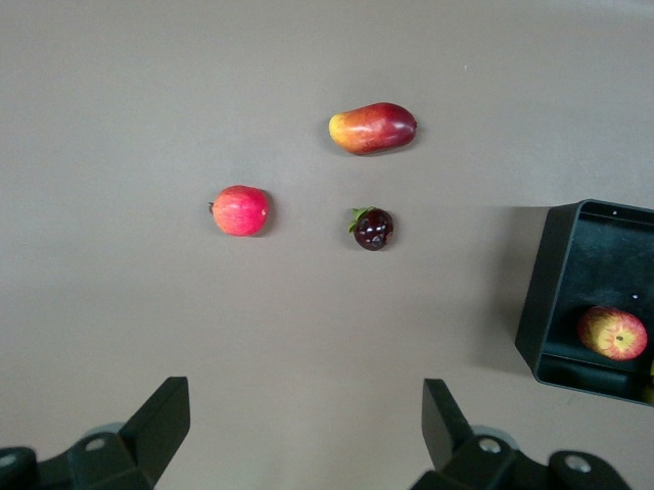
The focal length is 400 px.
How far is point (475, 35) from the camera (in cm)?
56.1
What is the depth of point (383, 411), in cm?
64.6
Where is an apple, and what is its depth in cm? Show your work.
Pixel: (611, 333)
Edge pixels: (603, 357), (620, 311)
Span in the image = √((620 − 603)² + (357 − 311)²) = 49 px
True span ≈ 6.7 cm
Distance = focal length × true span ÷ span in the image = 400 × 6.7 ÷ 49 = 54.7 cm
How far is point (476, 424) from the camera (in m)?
0.631
